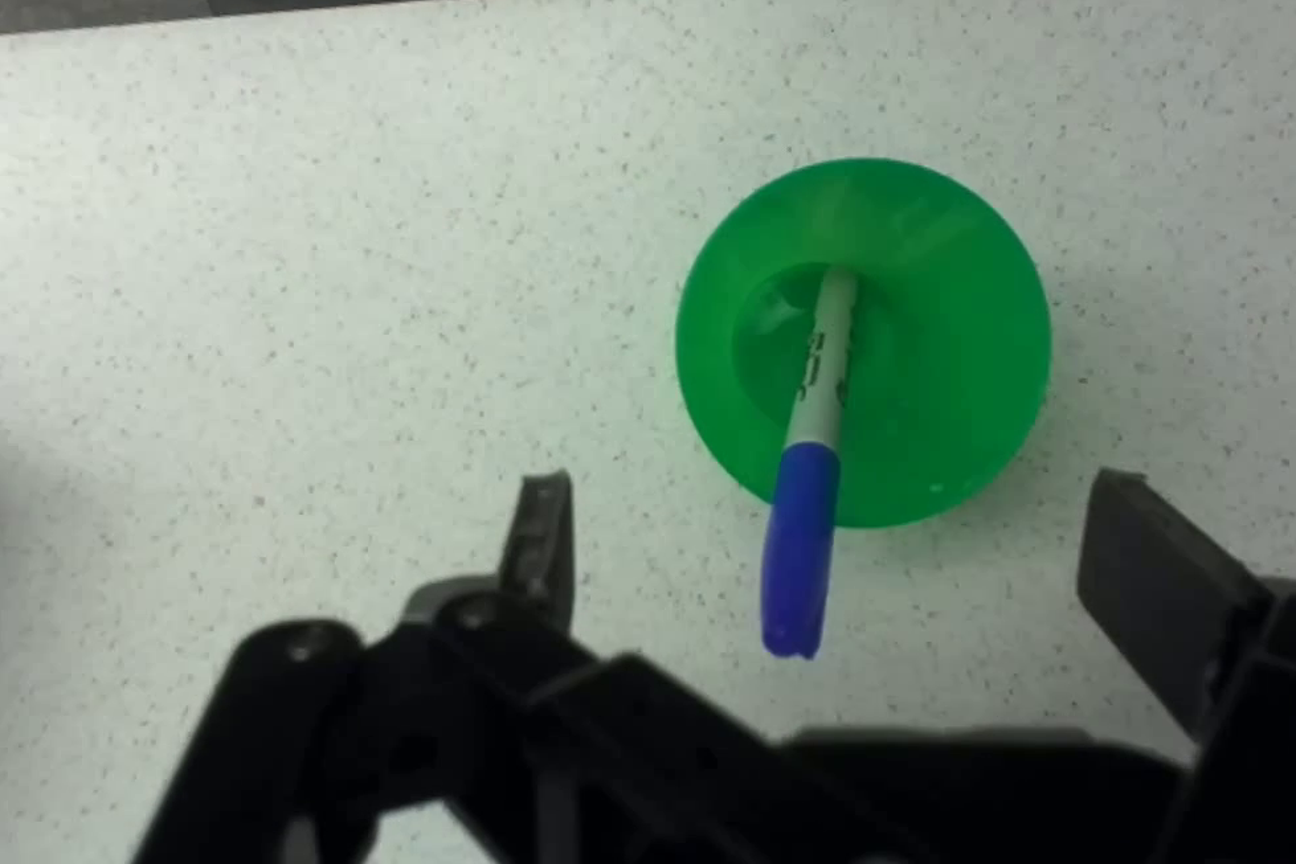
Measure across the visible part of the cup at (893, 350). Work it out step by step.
Real size ~ 7.9 cm
Edges: (687, 280), (1044, 401)
Size in the image = sqrt((1044 - 687)**2 + (401 - 280)**2) = 377 px
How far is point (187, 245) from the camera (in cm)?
29.3
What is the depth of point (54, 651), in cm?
30.0
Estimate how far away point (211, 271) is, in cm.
29.3
